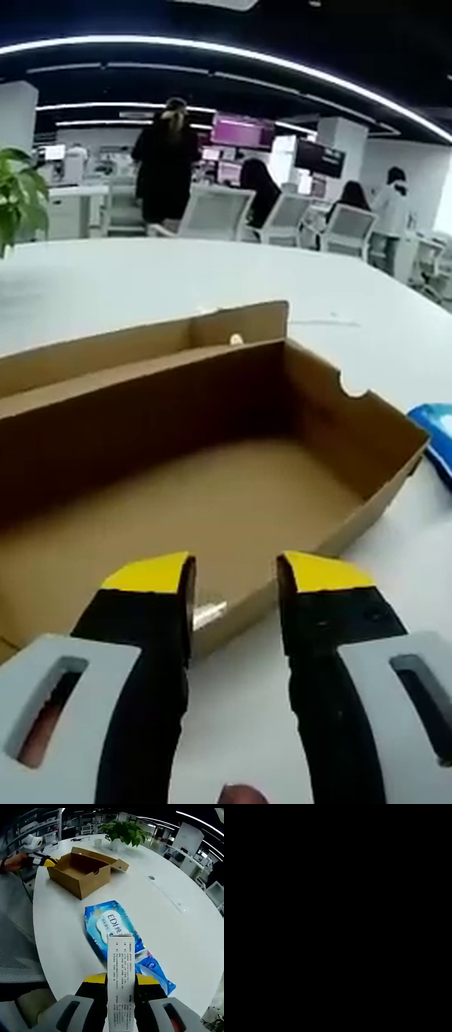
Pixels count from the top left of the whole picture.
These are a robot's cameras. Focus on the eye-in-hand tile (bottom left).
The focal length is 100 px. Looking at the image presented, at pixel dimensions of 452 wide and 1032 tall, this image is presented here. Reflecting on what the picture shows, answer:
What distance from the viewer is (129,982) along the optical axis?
80 millimetres

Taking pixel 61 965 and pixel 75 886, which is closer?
pixel 61 965

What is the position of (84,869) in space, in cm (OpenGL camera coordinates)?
(-14.3, 25.9, -44.5)

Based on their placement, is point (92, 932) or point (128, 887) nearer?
point (92, 932)

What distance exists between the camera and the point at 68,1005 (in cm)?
4.3

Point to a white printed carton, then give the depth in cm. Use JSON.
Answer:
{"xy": [120, 980], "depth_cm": 8.1}

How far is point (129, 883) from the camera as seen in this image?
424mm

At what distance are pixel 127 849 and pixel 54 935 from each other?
3.098ft

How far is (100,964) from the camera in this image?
23.0 centimetres

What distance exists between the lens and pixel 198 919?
1.201 ft

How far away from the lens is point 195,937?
0.30 m

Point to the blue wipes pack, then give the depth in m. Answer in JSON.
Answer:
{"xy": [114, 931], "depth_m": 0.246}

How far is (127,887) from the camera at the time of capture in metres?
0.41

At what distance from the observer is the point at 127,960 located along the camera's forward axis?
89 mm

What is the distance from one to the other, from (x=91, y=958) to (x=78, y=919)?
5.10 inches

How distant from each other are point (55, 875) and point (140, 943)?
423mm

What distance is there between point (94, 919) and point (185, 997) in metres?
0.38

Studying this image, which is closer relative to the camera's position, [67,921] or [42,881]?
[67,921]

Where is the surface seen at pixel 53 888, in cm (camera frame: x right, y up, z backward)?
(-26.2, 14.2, -37.0)
